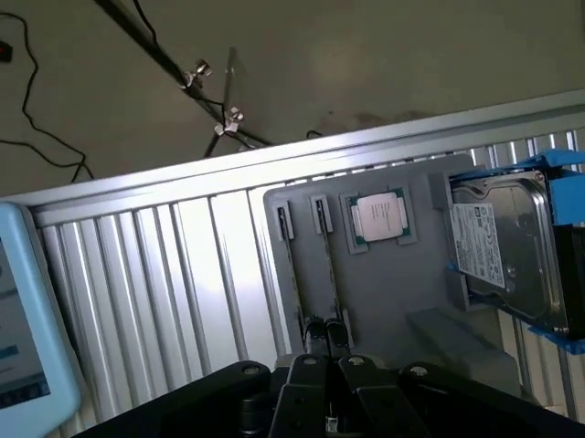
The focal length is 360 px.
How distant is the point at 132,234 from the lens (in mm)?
359

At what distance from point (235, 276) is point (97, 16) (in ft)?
4.28

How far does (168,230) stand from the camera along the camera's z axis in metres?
0.36

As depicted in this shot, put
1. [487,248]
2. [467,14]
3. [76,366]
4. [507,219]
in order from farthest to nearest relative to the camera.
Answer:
[467,14] → [76,366] → [487,248] → [507,219]

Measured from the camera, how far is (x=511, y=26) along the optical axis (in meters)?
1.19

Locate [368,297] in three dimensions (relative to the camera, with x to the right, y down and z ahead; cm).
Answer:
(7.4, 7.2, 34.9)

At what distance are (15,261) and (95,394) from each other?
0.16 m

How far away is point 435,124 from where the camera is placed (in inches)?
13.79

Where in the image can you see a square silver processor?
[379,220]

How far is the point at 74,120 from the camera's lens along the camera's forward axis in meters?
1.23

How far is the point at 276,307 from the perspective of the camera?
36.1cm

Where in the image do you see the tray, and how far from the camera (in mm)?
(393, 302), 349 mm

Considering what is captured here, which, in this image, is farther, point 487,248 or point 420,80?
point 420,80

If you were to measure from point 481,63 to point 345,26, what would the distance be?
1.553 feet

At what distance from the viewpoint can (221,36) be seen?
1.19 m

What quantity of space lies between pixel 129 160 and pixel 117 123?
0.13m

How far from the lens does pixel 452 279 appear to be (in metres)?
0.33

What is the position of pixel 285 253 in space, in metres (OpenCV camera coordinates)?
(-0.006, 0.029, 0.348)

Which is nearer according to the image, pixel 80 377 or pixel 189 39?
pixel 80 377
